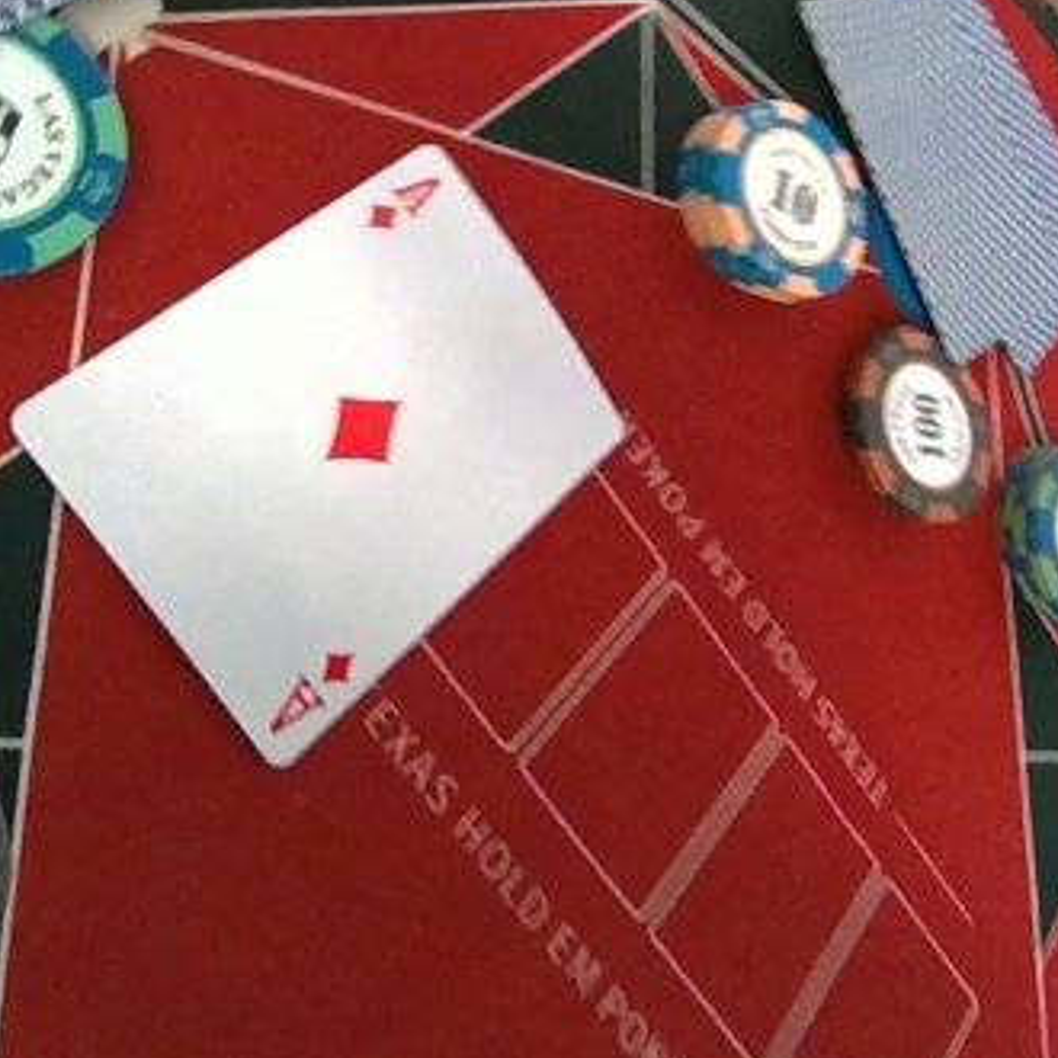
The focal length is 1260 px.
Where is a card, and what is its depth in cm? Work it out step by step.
Location: (309, 456)
Opposite edges: (219, 278), (460, 598)
Apparent size = √((460 − 219)² + (598 − 278)²) = 401 px
Actual size ≈ 6.2 cm
Distance = focal length × actual size / apparent size = 1260 × 6.2 / 401 = 19.5 cm
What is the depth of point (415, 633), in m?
0.193
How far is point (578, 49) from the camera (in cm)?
23.9
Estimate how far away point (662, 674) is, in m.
0.218
